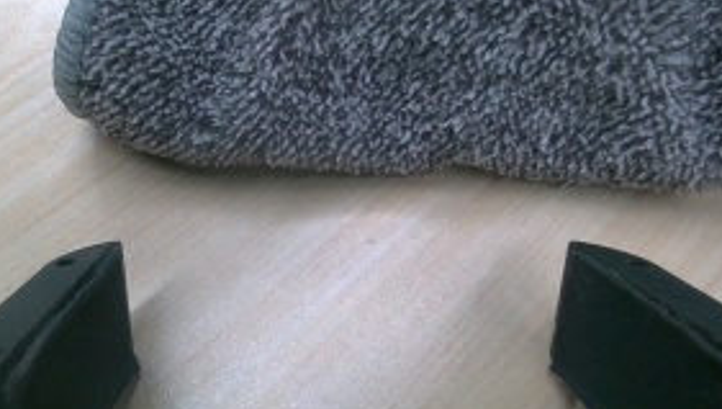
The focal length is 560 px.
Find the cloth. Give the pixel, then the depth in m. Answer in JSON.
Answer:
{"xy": [463, 47], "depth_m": 0.126}

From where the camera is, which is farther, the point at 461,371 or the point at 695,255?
the point at 695,255

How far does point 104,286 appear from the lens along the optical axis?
0.252 ft

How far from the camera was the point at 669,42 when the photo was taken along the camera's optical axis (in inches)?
5.14

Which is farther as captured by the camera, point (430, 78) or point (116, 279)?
point (430, 78)

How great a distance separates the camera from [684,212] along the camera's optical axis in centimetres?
14.1

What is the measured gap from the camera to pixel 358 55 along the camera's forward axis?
12.4 cm

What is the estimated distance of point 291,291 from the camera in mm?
114

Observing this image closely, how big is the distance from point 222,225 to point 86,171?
1.34 inches

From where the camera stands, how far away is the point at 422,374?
0.110 metres

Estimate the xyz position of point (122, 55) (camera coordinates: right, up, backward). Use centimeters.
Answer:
(-4.9, 3.1, -11.1)

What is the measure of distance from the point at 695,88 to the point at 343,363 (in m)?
0.098

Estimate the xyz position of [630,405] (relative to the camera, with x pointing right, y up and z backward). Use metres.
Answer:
(0.038, -0.029, -0.083)

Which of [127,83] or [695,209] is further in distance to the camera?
[695,209]

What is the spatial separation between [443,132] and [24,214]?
0.094 meters

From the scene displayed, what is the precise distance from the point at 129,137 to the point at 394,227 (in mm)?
61

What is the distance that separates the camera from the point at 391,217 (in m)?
0.127

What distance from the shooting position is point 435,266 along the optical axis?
12.2 centimetres
